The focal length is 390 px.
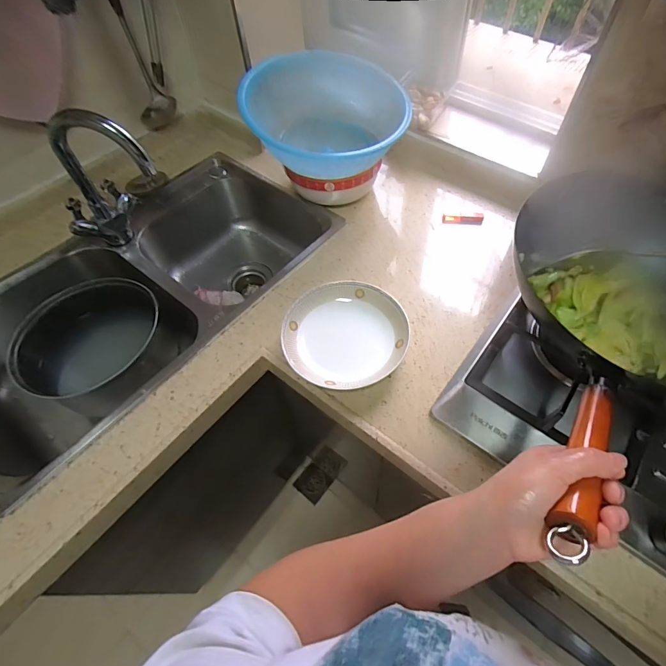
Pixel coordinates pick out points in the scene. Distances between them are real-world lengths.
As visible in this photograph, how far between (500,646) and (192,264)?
2.976 ft

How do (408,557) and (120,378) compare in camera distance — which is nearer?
(408,557)

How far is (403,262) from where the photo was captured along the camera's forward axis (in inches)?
28.29

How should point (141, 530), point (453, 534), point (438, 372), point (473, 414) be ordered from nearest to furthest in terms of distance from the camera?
point (453, 534) → point (473, 414) → point (438, 372) → point (141, 530)

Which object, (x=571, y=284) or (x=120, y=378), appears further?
(x=120, y=378)

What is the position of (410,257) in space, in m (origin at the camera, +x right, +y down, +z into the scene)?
(0.152, -0.144, 0.727)

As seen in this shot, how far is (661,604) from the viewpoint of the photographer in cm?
40.9

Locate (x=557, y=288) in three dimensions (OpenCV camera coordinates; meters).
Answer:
(0.271, -0.054, 0.441)

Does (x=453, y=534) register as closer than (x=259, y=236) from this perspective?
Yes

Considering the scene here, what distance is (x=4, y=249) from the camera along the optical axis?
870mm

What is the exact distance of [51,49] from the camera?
0.730 meters

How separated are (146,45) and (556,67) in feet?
3.896

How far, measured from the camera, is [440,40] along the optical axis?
83.6 cm

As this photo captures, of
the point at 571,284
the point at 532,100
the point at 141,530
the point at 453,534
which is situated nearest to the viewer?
the point at 453,534

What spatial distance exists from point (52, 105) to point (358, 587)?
95.6 cm

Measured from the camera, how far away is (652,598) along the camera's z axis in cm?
41.3

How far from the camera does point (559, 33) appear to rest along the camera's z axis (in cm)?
133.5

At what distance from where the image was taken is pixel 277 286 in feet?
2.299

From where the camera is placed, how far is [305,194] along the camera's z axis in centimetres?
80.7

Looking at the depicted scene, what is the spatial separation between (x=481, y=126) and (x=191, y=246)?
0.743m

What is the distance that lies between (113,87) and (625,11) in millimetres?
950

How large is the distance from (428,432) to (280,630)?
321mm

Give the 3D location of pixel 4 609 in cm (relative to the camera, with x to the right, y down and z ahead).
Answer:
(-35.9, 30.5, 47.3)
